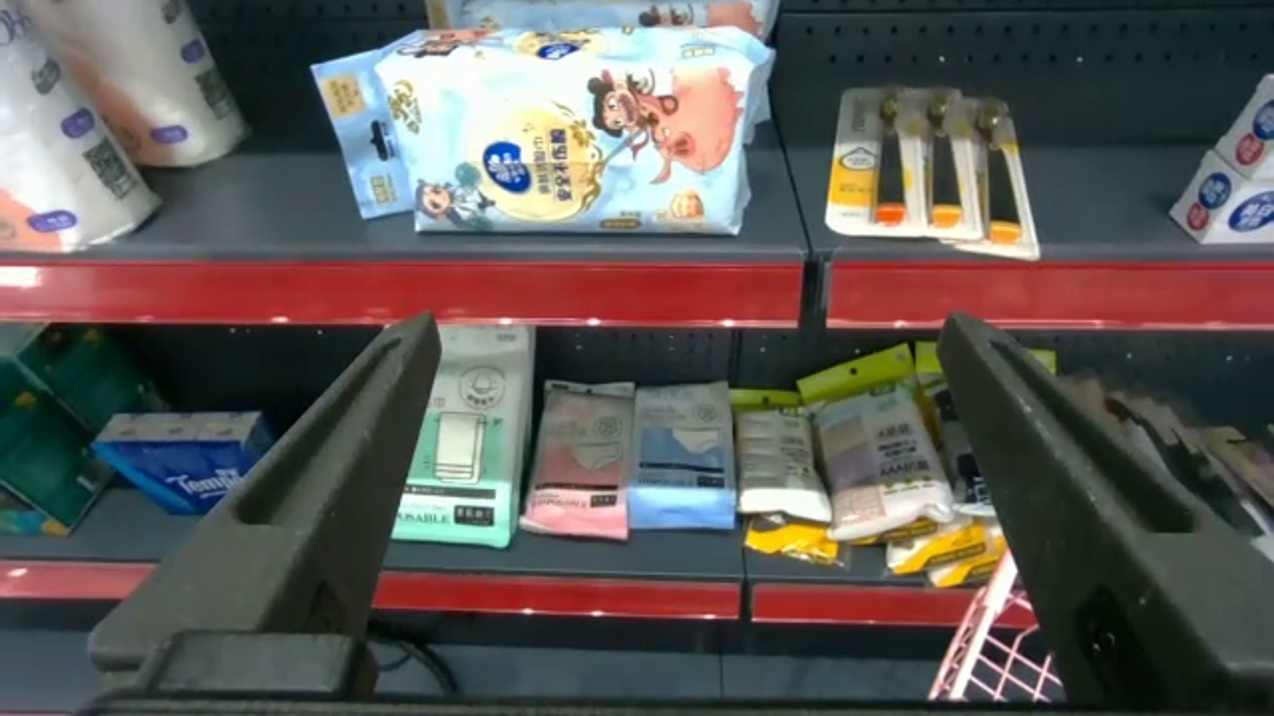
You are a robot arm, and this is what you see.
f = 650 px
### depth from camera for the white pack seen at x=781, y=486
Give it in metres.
That's 0.694 metres.

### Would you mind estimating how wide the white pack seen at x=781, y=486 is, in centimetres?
8.6 centimetres wide.

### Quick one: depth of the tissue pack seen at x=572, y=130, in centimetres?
Its depth is about 34.5 centimetres.

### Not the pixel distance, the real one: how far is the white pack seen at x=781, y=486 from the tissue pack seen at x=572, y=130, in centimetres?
About 47.5 centimetres apart.

